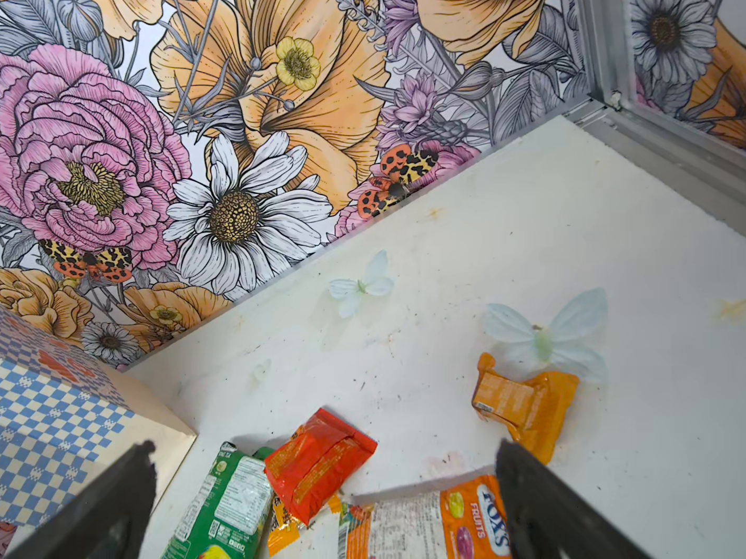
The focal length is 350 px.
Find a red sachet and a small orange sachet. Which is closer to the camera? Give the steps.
Red sachet: at (314, 452), depth ≈ 34.6 cm
Small orange sachet: at (523, 410), depth ≈ 28.6 cm
Comparison: 28.6 < 34.6
Answer: small orange sachet
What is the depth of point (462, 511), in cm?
26.0
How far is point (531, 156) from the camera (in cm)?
47.0
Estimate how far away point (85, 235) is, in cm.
62.4
